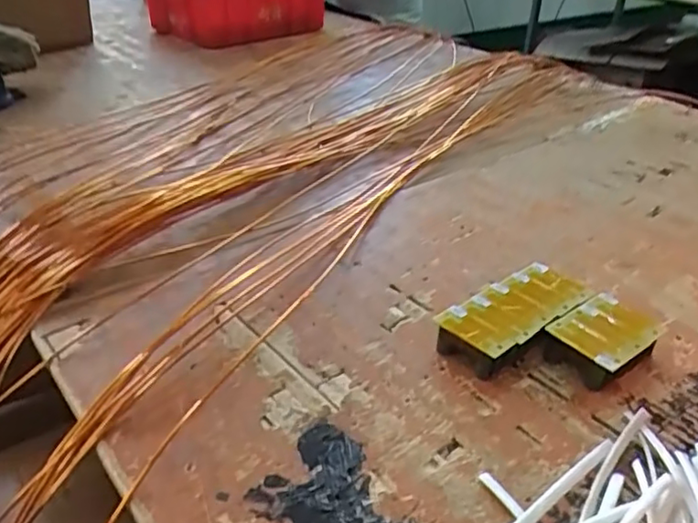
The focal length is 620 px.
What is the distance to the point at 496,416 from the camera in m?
0.526

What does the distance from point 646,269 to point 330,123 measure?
558mm

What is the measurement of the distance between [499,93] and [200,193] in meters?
0.700

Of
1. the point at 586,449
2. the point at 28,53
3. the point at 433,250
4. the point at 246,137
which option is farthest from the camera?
the point at 28,53

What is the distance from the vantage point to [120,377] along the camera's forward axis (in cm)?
52.9

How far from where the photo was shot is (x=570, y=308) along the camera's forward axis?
603 mm

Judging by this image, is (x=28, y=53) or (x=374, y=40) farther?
(x=374, y=40)

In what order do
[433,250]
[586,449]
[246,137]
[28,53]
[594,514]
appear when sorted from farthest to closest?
[28,53] → [246,137] → [433,250] → [586,449] → [594,514]

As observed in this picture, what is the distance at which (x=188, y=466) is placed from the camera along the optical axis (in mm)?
471

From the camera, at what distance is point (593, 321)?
593 mm

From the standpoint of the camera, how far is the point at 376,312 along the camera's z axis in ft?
2.090

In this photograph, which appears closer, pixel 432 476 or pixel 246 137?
pixel 432 476

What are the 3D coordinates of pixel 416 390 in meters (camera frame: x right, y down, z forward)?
(0.059, 0.113, 0.547)

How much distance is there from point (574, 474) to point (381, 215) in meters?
0.444

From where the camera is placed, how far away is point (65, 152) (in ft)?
3.093

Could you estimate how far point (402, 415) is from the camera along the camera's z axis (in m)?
0.522

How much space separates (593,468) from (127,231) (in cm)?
55.5

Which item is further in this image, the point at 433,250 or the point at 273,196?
the point at 273,196

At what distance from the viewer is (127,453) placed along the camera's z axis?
1.556 feet

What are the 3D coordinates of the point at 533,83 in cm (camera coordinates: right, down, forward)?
(38.8, -37.4, 131.0)

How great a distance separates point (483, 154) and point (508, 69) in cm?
43.2

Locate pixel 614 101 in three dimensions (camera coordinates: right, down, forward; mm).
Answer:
(553, -333, 1301)

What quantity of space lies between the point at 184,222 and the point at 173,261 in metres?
0.091
